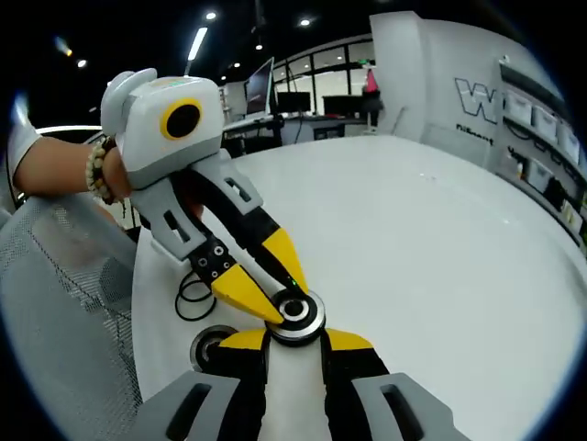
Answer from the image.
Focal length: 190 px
Say whether pixel (311,74) sits closer to the lens than the wheel at (298,312) does. Format: JSON
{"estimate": false}
Depth check: is pixel (235,84) in front of pixel (436,362) from the camera's point of view? Format: JSON
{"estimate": false}
Which is closer: pixel (329,78), pixel (203,357)? Format: JSON
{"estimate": "pixel (203,357)"}
Depth reading at pixel (319,329), in centimeters? Format: JSON
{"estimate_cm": 11.5}
Say how far the wheel at (298,312) is from pixel (329,78). Give it in centimeters. Format: JSON
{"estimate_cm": 402.2}
